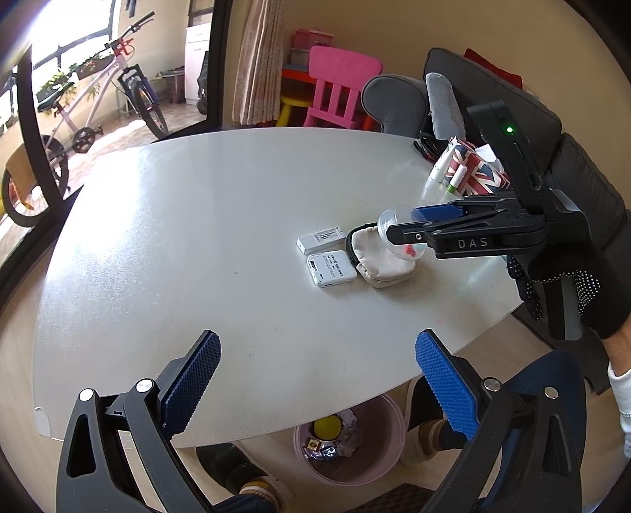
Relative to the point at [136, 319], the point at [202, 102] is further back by 124 centimetres.
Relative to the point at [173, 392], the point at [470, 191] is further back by 36 centimetres.
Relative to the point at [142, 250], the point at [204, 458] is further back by 15 centimetres.
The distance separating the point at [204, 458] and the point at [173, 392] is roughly 56 centimetres.
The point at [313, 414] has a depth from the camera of 17 centimetres.
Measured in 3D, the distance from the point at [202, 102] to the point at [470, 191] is 196 centimetres.
